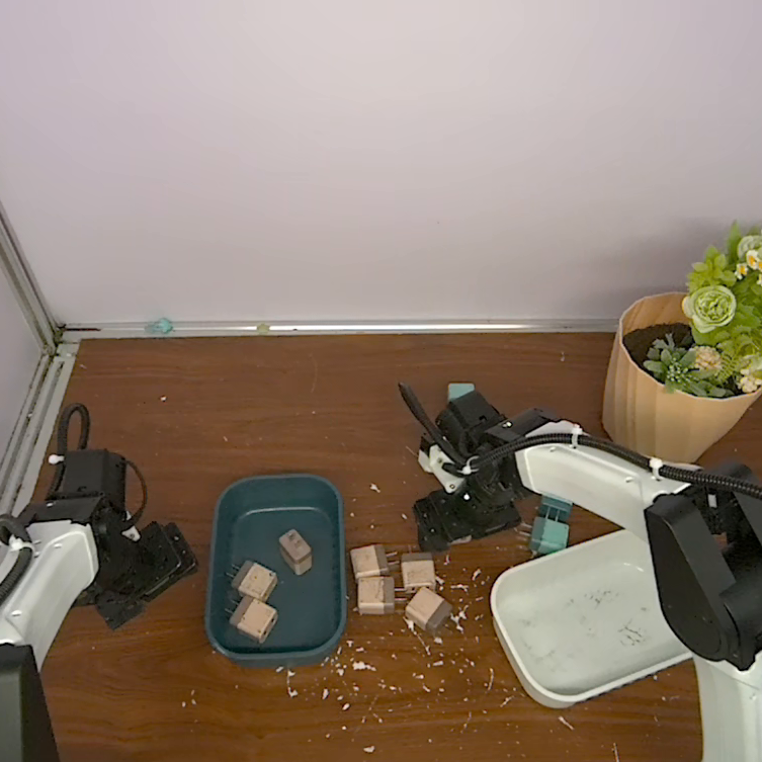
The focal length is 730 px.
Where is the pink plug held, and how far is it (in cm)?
(254, 578), 91.6 cm
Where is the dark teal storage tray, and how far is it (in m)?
(252, 514), 0.995 m
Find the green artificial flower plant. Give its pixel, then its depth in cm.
(752, 308), 87.1 cm
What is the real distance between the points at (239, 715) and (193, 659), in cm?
8.9
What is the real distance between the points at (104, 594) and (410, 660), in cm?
36.4
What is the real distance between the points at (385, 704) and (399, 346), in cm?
58.6
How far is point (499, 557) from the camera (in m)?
0.97
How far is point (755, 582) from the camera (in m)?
0.54
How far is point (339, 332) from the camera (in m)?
1.27
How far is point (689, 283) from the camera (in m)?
0.85
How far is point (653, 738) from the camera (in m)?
0.82
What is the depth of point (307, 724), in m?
0.84
